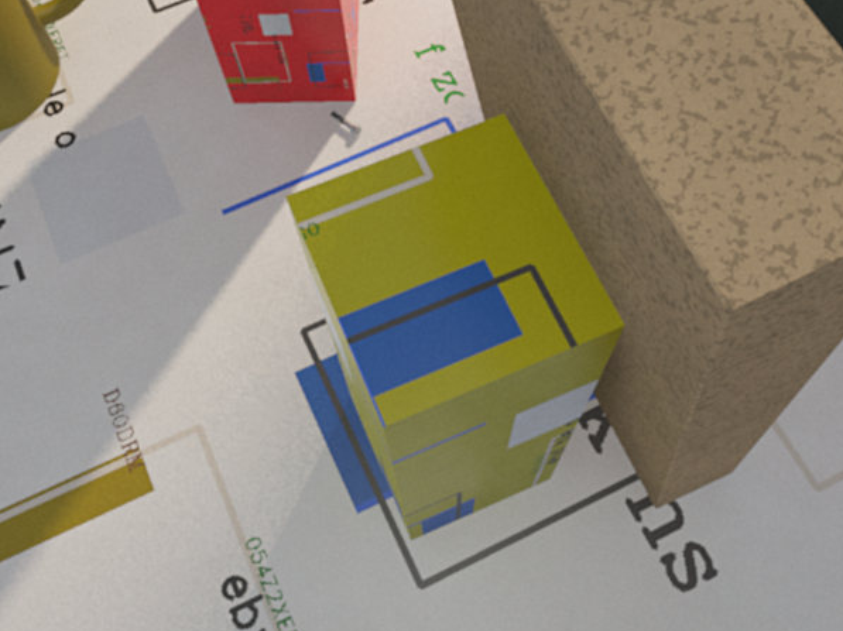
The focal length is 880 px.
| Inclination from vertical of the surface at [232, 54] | 0 degrees |
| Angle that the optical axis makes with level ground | 67 degrees |
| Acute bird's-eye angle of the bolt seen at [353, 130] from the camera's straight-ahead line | 45 degrees |
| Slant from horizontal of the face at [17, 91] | 90 degrees |
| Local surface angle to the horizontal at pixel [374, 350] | 0 degrees |
